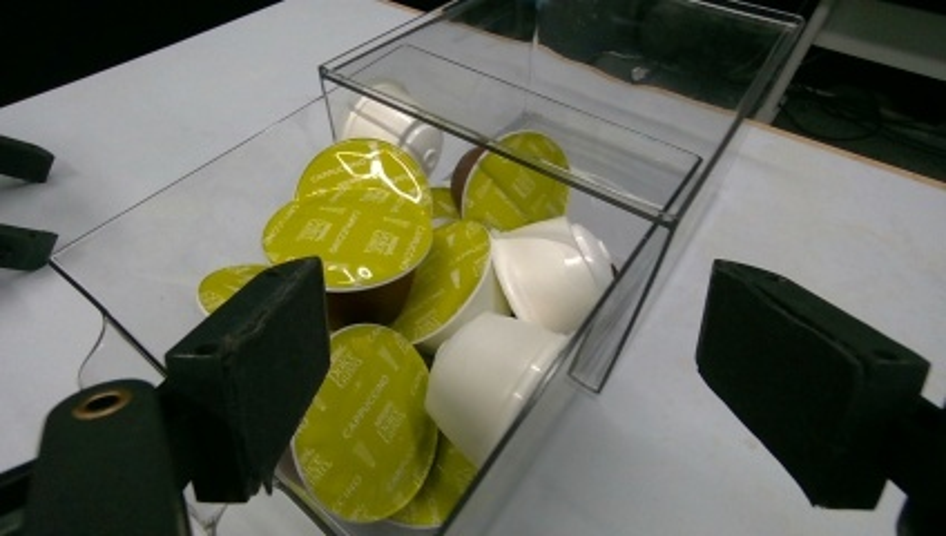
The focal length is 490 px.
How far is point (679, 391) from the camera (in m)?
0.229
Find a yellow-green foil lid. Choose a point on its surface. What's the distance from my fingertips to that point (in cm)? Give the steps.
Where the fingertips would meet: pixel (510, 305), depth ≈ 11.2 cm
Yellow-green foil lid: pixel (362, 228), depth ≈ 15.5 cm
Ahead = object depth − fingertip depth = 15.5 − 11.2 = 4.3 cm
Right of the fingertips ≈ -4.4 cm
Down from the fingertips ≈ -2.1 cm
Straight-line distance = √(ahead² + right² + down²) = √(4.3² + (-4.4)² + (-2.1)²) = 6.5 cm
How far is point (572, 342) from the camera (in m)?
0.126
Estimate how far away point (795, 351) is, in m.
0.074
